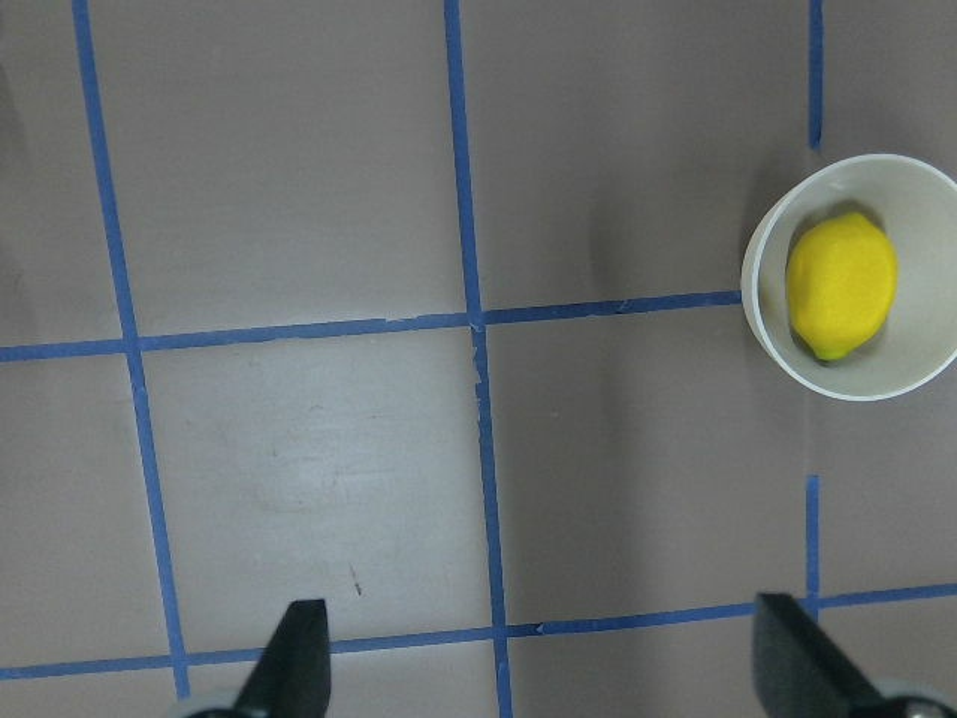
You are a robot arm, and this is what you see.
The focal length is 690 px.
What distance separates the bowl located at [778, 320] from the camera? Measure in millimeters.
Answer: 495 mm
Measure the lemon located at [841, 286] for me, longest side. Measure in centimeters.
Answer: 9.3 cm
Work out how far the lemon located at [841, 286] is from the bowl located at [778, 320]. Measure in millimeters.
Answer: 61 mm
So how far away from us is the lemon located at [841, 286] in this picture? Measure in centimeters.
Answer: 43.9 cm
